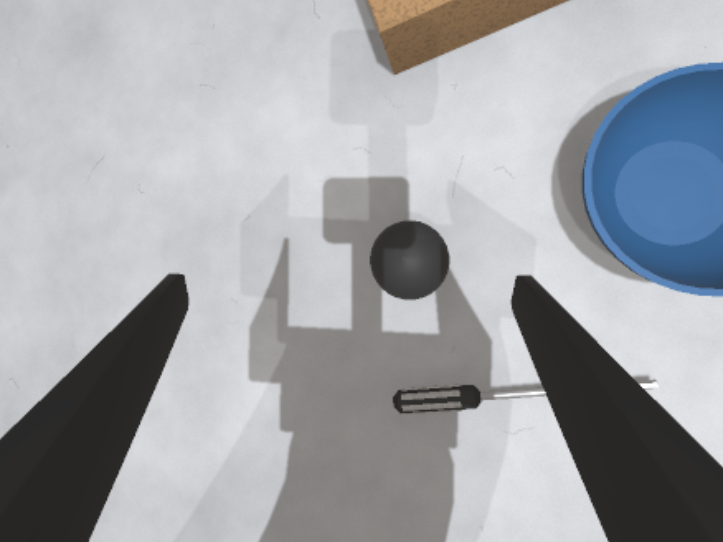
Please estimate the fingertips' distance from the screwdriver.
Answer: 15.4 centimetres
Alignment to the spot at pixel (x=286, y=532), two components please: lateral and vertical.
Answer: left 3.8 centimetres, down 20.9 centimetres
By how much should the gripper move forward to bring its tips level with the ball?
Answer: 9.7 centimetres
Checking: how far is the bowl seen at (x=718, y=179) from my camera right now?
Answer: 21.8 centimetres
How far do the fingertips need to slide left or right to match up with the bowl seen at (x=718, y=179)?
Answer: right 17.3 centimetres
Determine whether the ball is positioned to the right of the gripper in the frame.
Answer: yes
